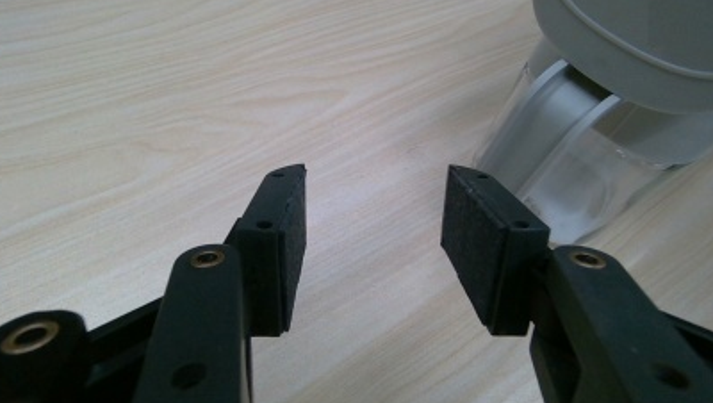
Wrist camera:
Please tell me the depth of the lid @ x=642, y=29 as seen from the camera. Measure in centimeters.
10.6

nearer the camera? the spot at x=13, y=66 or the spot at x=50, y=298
spot at x=50, y=298

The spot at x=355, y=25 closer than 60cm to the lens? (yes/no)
yes

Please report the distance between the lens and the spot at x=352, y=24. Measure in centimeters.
28.7

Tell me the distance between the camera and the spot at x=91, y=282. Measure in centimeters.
15.5

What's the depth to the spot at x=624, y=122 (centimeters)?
13.4

